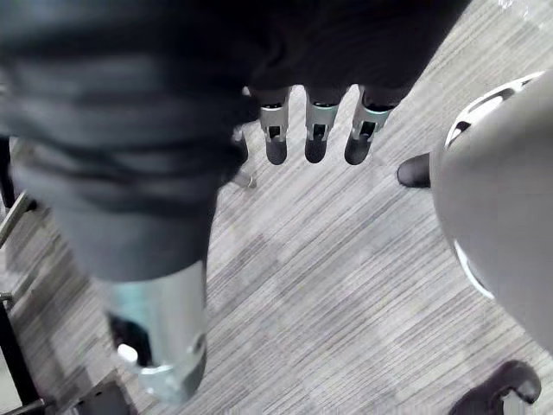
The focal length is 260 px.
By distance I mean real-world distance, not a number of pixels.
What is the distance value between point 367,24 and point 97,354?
0.99m

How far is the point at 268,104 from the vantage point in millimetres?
130

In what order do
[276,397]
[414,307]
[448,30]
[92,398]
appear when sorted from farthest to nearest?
[92,398] → [276,397] → [414,307] → [448,30]

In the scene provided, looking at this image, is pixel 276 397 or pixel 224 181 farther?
pixel 276 397

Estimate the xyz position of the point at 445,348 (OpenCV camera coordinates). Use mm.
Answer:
(342, 255, 505)

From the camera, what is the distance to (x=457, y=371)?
49.7 centimetres

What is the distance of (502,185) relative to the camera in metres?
0.17

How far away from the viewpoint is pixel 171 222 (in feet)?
0.18

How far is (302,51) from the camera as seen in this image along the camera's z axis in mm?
66

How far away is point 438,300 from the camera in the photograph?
513 millimetres

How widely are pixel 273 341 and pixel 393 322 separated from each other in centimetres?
26.9

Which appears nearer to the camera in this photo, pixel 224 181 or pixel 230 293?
pixel 224 181

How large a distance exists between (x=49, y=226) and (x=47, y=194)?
1.07 m

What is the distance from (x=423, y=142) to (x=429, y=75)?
141 millimetres

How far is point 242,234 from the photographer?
656 mm

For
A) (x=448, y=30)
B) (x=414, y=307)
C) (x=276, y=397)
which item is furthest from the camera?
(x=276, y=397)

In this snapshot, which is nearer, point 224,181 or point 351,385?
point 224,181

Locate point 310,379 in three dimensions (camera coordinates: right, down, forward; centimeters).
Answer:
(9.2, 36.2, 58.2)

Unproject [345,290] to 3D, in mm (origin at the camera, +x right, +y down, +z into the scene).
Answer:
(165, 158, 568)

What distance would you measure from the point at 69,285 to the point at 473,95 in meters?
1.17

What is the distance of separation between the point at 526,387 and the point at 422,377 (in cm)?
16.5

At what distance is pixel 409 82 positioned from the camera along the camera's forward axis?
0.09 metres

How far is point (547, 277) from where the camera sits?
14.8cm
